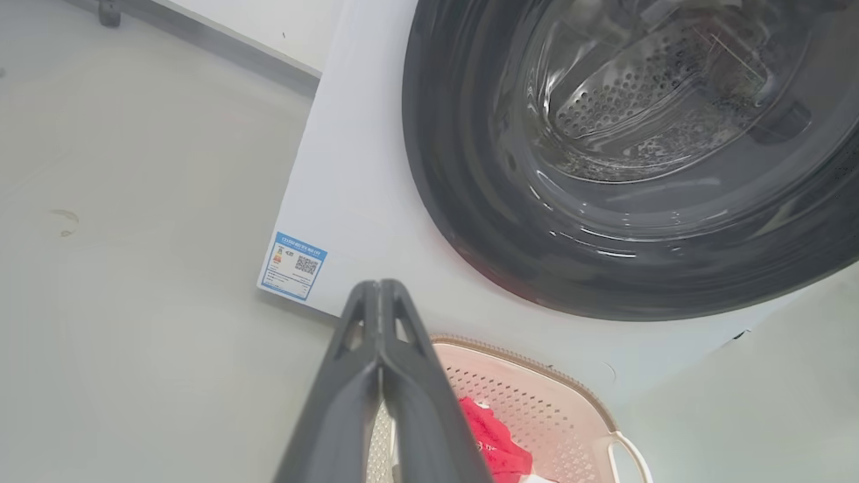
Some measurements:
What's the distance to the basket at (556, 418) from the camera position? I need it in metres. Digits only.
0.567
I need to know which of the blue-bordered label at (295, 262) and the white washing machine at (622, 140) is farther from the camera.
blue-bordered label
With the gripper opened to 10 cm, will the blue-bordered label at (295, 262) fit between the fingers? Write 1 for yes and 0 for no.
1
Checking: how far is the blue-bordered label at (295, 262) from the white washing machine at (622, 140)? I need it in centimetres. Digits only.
39.9
